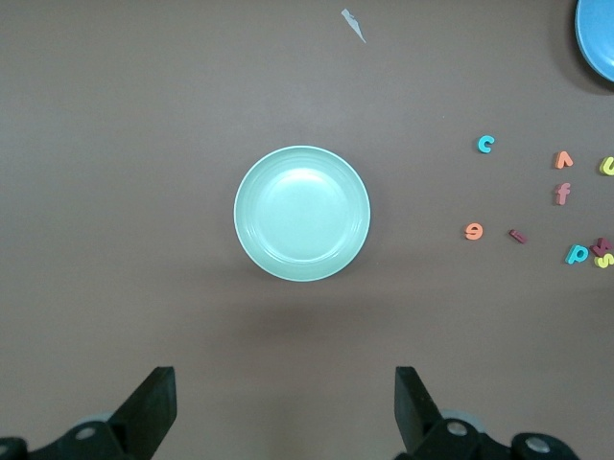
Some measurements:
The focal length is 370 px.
Q1. What's the distance between pixel [295, 280] and the green plate at [301, 214] in mm?
A1. 99

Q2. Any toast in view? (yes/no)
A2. No

Q3. Could you check if pixel [192, 138] is closer to the camera than 800 mm? (yes/no)
A3. Yes

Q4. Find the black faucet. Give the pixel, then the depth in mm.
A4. Not found

